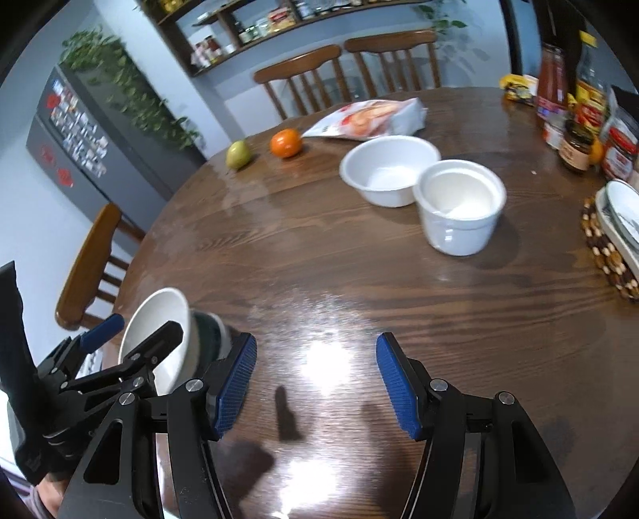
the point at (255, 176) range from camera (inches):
17.5
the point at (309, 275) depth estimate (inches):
10.6
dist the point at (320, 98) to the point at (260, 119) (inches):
17.8
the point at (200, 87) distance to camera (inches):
37.7
